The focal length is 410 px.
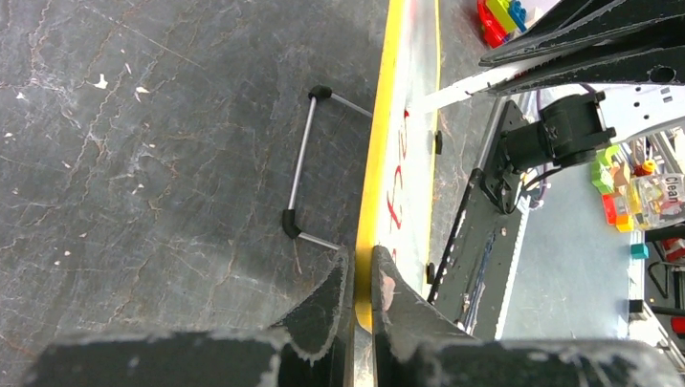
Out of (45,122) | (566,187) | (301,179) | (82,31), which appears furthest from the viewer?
(566,187)

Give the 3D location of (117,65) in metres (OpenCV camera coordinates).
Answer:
(-0.159, -0.091, 0.305)

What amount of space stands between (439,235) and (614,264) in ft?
1.764

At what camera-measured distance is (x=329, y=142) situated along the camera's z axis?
408mm

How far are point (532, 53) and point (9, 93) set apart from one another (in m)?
0.302

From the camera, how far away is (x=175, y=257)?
0.296 m

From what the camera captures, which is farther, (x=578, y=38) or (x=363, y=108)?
(x=363, y=108)

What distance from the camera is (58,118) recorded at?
27.5 cm

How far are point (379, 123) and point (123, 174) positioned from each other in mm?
207

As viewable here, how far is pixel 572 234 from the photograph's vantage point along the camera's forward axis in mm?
697

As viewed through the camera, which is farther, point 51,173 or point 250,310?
point 250,310

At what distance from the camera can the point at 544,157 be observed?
0.558m

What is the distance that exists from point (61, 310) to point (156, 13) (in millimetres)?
225

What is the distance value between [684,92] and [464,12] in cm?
32.6

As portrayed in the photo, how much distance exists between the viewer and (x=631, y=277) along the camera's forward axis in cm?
82.8

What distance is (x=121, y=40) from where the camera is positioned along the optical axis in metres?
0.311

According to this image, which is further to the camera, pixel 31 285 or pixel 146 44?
pixel 146 44

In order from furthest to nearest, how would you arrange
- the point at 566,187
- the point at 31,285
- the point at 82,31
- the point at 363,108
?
the point at 566,187 > the point at 363,108 > the point at 82,31 > the point at 31,285

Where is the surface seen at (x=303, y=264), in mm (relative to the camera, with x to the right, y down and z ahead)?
(-33, 61, 357)

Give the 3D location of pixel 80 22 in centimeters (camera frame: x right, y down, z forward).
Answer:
(-18.0, -11.8, 29.8)

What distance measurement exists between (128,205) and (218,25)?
0.175 m

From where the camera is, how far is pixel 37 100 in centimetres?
27.1

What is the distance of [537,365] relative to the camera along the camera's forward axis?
1.22 inches
